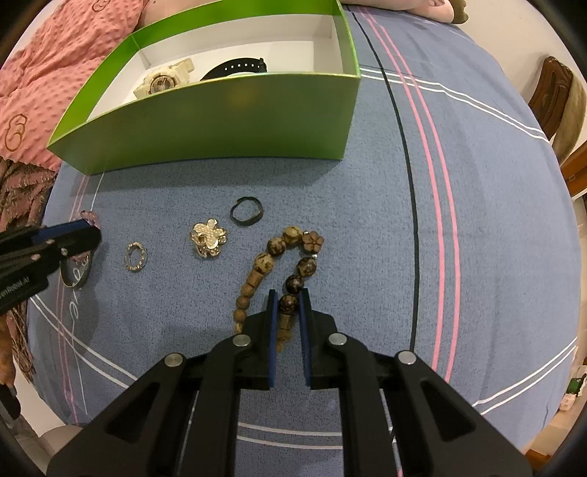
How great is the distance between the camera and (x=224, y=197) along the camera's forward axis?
5.89 inches

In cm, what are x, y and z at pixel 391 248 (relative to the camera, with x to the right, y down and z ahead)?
(6.4, 0.6, 13.3)

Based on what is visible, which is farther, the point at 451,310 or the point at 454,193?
the point at 454,193

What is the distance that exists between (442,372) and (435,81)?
29.1 centimetres

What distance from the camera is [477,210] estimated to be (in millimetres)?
134

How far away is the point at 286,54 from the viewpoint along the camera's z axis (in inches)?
7.39

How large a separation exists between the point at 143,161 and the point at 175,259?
3.75 inches

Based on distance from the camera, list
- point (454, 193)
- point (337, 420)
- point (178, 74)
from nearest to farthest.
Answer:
1. point (337, 420)
2. point (454, 193)
3. point (178, 74)

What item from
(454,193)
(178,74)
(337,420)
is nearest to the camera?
(337,420)

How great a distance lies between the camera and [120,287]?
0.138 metres

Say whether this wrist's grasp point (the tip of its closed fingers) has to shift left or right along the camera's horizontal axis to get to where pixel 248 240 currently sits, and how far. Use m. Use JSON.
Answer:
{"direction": "left", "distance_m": 0.028}

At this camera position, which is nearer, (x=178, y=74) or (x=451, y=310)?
(x=451, y=310)

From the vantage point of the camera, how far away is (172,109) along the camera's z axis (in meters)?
0.102

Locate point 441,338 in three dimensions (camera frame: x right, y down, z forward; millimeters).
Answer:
(100, 66, 115)

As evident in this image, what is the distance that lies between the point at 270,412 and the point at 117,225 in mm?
187

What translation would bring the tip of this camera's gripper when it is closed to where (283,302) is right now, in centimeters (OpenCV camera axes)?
(-0.5, -0.1, -0.6)

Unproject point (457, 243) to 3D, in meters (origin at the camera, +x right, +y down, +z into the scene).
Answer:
(0.120, 0.003, 0.130)

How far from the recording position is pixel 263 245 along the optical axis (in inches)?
5.47

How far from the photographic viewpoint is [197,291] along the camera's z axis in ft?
0.441

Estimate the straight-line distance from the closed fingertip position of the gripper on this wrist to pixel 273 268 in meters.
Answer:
0.023

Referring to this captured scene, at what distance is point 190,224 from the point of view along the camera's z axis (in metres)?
0.146

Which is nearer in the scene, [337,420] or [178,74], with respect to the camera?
[337,420]

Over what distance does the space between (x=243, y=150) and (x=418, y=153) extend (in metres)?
0.135

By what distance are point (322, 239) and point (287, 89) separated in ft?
0.279

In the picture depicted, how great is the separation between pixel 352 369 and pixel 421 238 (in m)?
0.107

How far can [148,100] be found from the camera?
9.1 centimetres

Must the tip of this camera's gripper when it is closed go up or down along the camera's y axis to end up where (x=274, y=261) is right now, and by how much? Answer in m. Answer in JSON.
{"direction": "up", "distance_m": 0.023}
